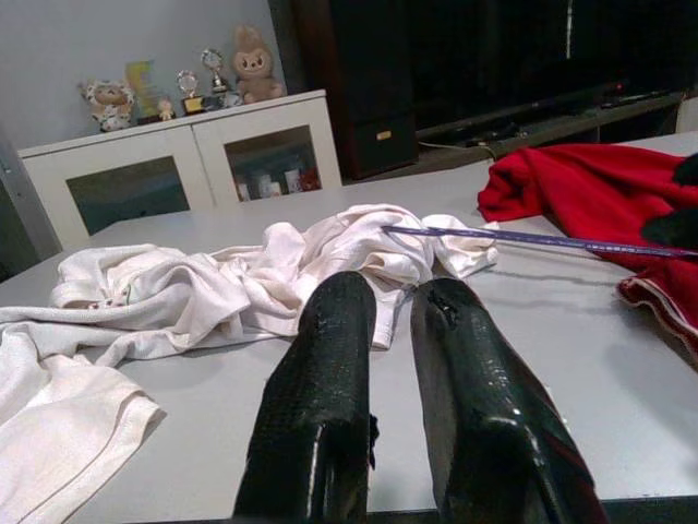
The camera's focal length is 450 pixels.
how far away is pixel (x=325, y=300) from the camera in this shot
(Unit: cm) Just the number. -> 8.4
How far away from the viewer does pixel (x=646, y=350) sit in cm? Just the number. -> 27.0
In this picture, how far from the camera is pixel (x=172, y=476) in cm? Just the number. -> 24.9
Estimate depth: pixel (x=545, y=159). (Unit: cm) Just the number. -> 55.2
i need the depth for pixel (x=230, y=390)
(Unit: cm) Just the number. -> 31.4
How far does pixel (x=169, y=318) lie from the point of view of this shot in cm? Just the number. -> 36.9
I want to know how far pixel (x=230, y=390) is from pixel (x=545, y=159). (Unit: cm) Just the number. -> 46.1
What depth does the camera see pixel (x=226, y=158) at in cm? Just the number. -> 120.9
